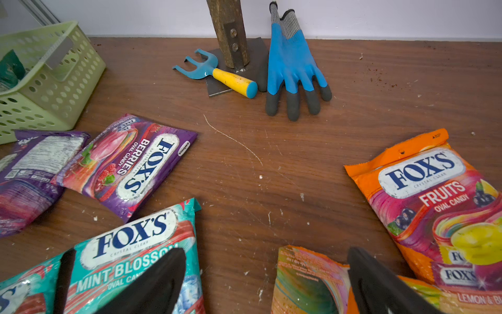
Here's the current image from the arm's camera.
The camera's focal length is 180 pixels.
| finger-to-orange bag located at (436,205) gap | 20.1 centimeters |
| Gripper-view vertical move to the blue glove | up |
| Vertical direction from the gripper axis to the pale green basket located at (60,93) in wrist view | up |
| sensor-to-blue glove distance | 31.7 centimeters |
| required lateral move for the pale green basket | left |
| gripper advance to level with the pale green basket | 26.0 centimeters |
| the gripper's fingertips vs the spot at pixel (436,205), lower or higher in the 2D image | lower |
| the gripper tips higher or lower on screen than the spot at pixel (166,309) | higher |
